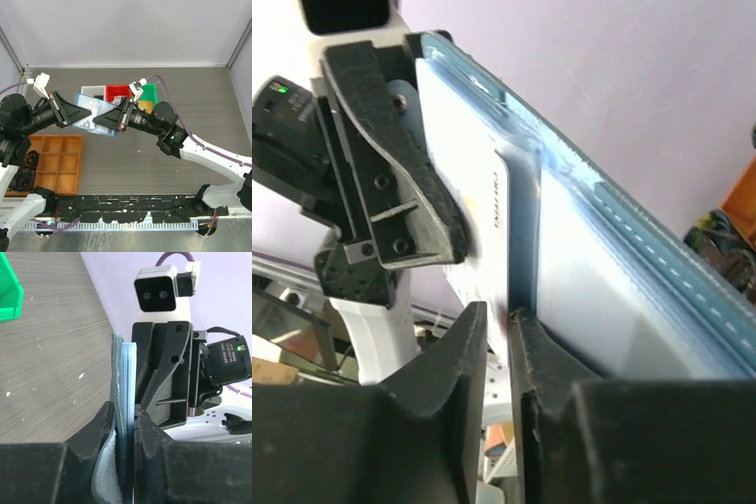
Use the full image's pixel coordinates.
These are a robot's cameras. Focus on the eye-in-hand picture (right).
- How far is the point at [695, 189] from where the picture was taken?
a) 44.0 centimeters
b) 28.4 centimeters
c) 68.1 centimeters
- c
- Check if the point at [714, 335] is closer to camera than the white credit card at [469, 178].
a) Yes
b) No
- a
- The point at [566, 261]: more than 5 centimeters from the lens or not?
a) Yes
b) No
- a
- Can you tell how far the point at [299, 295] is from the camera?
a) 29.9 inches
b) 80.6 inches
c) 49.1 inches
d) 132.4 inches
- a
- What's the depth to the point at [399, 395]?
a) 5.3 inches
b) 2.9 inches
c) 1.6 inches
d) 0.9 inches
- b
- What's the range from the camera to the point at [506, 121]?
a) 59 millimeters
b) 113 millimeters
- b
